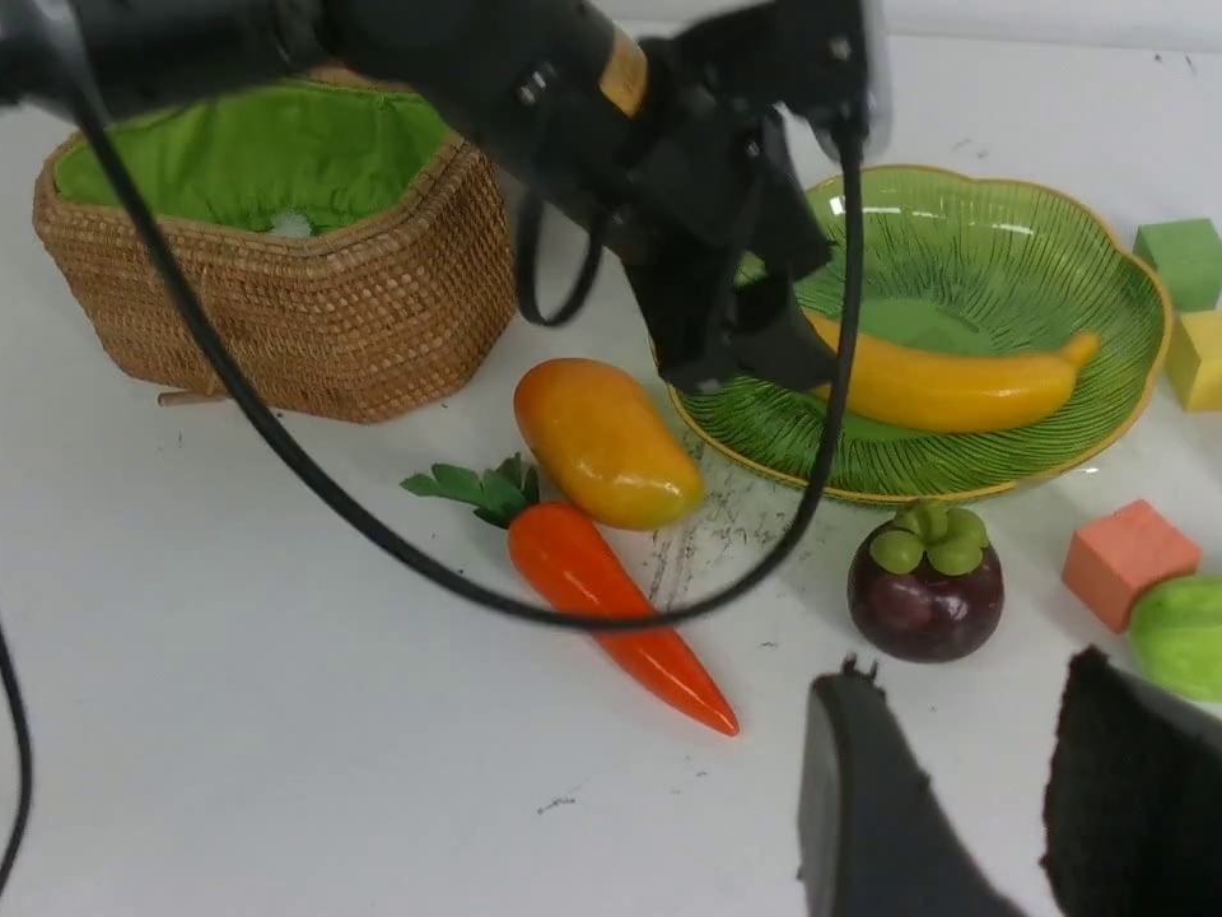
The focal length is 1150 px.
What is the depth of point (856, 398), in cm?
58.6
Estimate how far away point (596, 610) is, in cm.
53.2
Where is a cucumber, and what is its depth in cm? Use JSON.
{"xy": [1217, 625], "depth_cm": 44.8}
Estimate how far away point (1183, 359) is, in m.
0.57
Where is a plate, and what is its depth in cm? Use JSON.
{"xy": [1002, 271], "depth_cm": 63.9}
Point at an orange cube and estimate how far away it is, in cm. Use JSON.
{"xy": [1132, 552], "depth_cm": 48.4}
